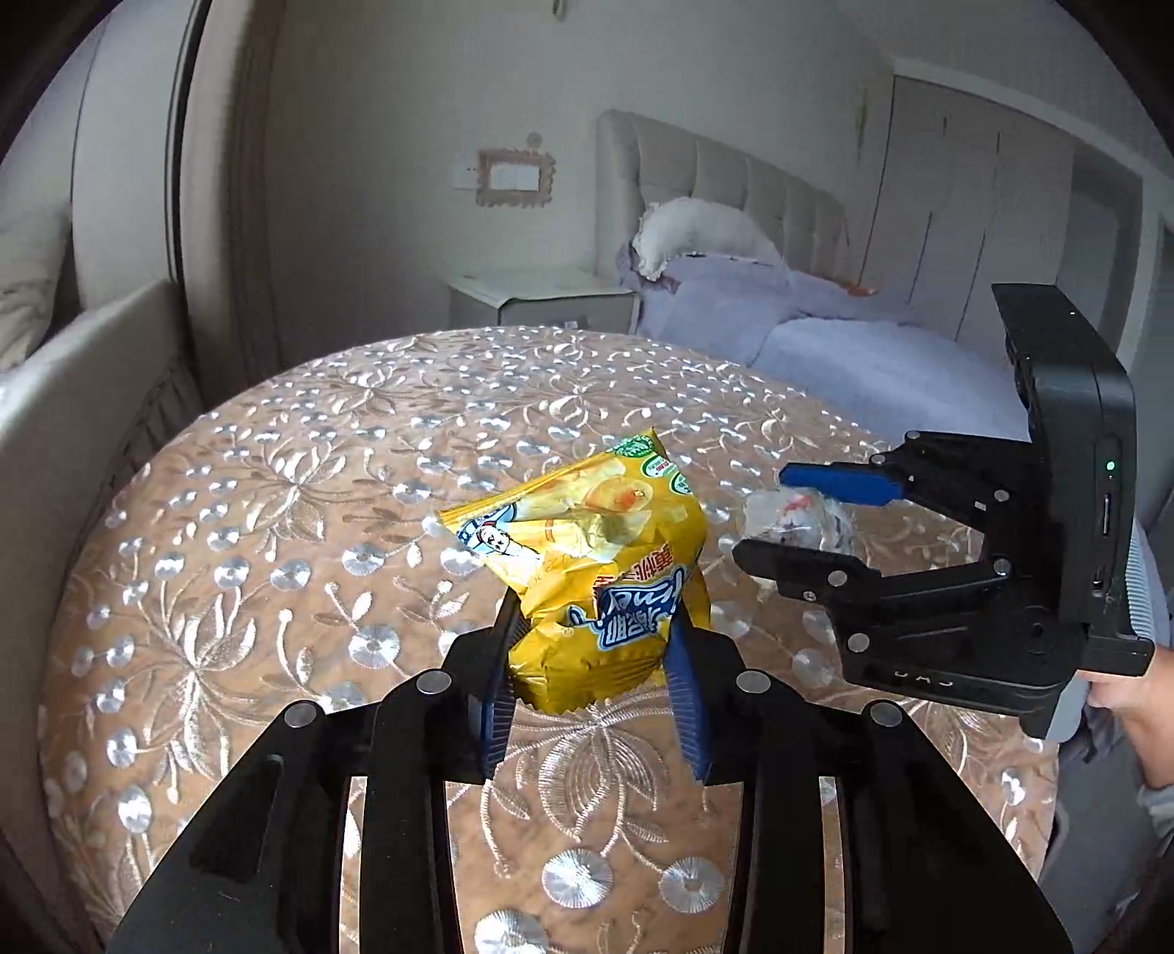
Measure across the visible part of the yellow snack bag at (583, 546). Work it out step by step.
Actual size ≈ 5.9 cm
Edge pixels: (553, 470), (639, 686)
Size in the image = √((639 - 553)² + (686 - 470)²) = 232 px
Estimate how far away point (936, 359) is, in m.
1.156
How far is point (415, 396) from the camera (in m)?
0.380
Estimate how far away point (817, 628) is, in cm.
22.2
